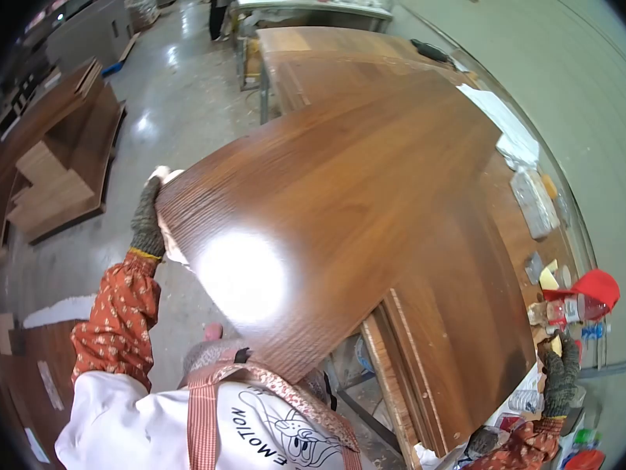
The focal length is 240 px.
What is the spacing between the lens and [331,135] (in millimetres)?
424

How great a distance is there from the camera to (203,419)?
143 mm

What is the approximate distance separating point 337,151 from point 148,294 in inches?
15.28

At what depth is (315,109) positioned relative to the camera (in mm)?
458

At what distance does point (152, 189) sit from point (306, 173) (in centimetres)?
25.4

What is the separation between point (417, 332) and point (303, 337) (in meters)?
0.18

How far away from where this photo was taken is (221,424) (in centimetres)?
15.0

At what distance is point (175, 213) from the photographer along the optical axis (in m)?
0.32

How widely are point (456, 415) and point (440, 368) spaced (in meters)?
0.12

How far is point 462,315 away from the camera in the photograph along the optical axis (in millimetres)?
352

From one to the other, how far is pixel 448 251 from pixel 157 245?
1.598ft

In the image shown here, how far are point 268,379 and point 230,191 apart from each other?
0.875 feet

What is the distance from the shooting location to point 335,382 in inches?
43.19

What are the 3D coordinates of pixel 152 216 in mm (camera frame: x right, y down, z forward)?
(-248, -29, 309)

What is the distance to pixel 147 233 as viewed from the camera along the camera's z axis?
11.92 inches

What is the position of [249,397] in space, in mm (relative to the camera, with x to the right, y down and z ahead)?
(-68, 166, 201)

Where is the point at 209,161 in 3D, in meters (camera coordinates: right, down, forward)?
(-0.175, -0.122, 0.365)

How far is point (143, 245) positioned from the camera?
299 millimetres
